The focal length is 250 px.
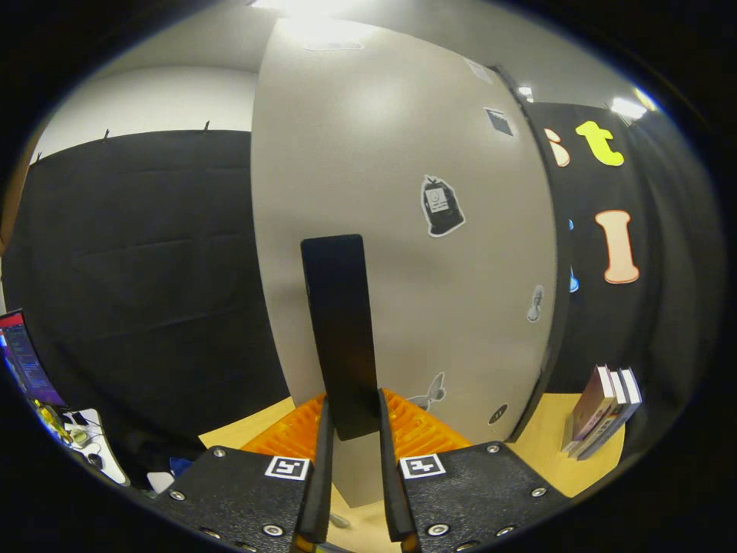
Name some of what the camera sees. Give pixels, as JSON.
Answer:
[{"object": "cabinet door", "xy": [399, 230]}]

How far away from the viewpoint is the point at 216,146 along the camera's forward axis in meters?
0.939

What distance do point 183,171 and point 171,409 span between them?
1230mm

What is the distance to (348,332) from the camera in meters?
0.113

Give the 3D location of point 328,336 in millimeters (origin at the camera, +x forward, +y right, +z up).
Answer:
(110, -18, -31)

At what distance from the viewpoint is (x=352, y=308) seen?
0.112 m

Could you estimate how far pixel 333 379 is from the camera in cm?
11.4

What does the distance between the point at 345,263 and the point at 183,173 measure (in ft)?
4.030

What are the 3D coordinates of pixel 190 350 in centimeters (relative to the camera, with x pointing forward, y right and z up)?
(81.2, -73.7, -34.6)

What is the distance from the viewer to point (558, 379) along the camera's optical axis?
27.84 inches

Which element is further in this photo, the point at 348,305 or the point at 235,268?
the point at 235,268

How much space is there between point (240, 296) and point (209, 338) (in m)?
0.257

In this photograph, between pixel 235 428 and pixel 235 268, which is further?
pixel 235 268

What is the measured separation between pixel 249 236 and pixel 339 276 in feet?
3.639

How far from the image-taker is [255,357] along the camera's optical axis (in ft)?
3.380

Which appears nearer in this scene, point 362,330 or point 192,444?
point 362,330

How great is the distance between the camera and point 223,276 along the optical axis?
954 mm

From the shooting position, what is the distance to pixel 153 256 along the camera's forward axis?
2.413 feet
